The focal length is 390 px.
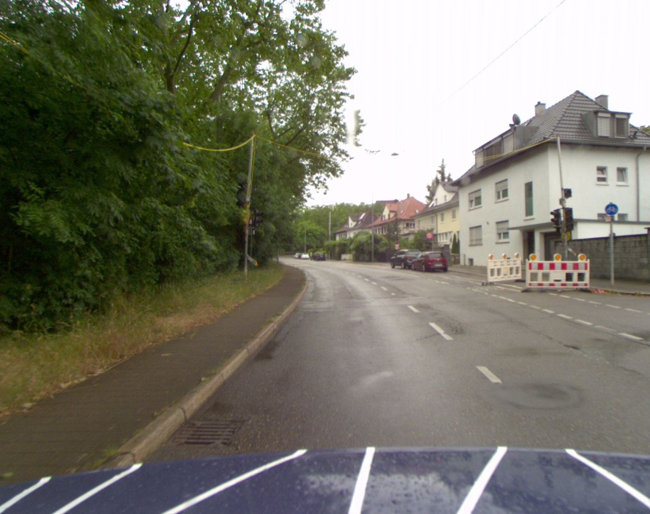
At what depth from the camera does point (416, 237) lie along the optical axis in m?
54.4

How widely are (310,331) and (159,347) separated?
9.77ft

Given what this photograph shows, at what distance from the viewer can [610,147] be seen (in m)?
21.1

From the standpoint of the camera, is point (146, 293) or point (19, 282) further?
point (146, 293)

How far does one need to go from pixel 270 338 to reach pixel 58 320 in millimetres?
3422

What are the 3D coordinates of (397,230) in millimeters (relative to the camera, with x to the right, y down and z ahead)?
(11492, -4088, 58945)

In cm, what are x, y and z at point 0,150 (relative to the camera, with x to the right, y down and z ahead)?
(-384, -128, 519)

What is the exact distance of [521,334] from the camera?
7.35 meters

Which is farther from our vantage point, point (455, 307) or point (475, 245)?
point (475, 245)

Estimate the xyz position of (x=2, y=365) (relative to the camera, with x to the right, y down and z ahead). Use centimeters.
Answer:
(-362, 123, 496)

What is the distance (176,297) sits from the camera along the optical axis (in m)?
8.90

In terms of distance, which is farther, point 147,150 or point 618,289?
point 618,289

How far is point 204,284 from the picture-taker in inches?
482

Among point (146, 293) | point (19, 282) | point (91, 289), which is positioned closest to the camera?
point (19, 282)

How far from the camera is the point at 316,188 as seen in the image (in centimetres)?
3017

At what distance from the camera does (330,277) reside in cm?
2546

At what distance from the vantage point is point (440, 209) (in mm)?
52204

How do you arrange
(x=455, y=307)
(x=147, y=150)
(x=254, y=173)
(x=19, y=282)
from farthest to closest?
(x=254, y=173) → (x=455, y=307) → (x=19, y=282) → (x=147, y=150)

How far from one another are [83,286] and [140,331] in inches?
54.5

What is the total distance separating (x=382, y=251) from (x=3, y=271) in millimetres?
46011

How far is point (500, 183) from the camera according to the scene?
88.2 ft

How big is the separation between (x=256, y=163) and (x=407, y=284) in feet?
28.5

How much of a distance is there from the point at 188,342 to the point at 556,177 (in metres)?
22.2
